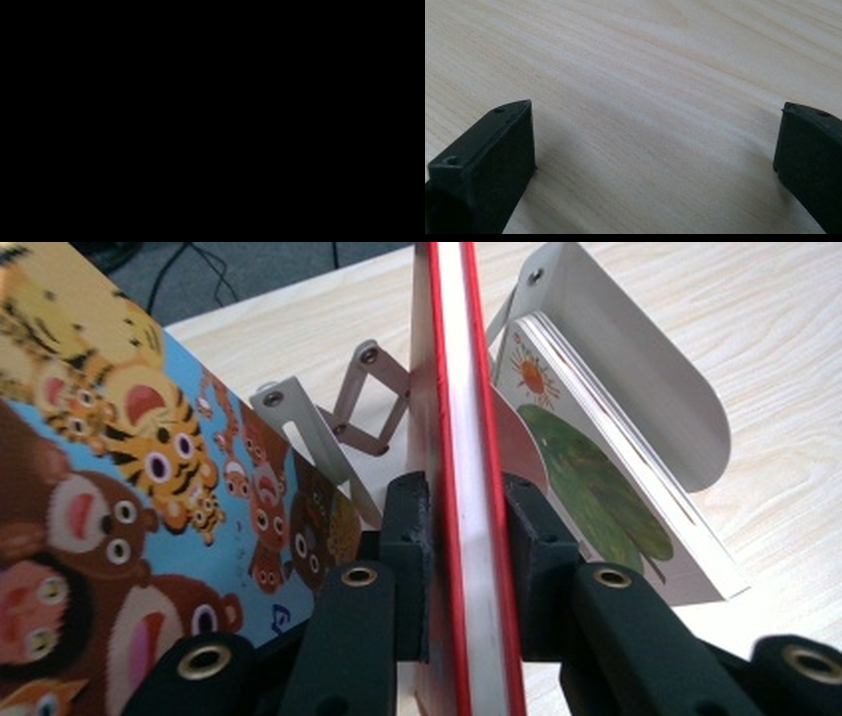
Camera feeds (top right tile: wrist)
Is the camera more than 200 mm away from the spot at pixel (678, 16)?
No
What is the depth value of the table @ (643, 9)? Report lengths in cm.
13.3 cm
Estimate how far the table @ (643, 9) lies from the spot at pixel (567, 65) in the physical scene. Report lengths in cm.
4.2 cm
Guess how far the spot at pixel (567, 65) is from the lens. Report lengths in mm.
120 mm
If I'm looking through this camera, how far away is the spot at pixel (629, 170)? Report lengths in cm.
10.3 cm
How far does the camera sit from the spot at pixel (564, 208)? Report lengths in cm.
9.7 cm
